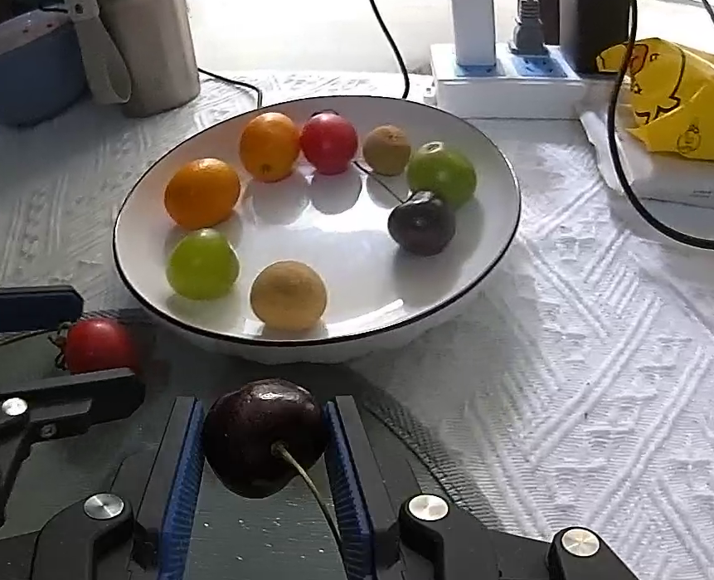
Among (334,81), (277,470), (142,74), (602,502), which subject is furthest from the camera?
(334,81)

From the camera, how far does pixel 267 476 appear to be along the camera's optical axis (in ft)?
0.357

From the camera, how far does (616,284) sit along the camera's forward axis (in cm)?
20.0

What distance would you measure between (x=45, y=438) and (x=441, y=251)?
16.0 cm

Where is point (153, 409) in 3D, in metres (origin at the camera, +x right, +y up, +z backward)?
(-0.073, -0.044, -0.172)

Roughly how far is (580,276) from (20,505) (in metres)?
0.238

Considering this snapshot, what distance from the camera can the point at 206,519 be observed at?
14.3 centimetres

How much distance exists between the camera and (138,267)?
0.197 meters

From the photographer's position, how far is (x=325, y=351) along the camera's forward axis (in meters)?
0.159

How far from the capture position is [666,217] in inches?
8.76

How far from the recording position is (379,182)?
25.2 cm

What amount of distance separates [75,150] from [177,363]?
23.9 cm

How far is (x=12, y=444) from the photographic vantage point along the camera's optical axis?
106 millimetres

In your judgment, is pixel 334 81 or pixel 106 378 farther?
pixel 334 81

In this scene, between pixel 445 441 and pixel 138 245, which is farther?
pixel 138 245

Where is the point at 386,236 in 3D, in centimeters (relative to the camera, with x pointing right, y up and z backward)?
(1.3, 2.3, -22.3)

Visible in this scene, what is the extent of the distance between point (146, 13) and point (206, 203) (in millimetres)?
186
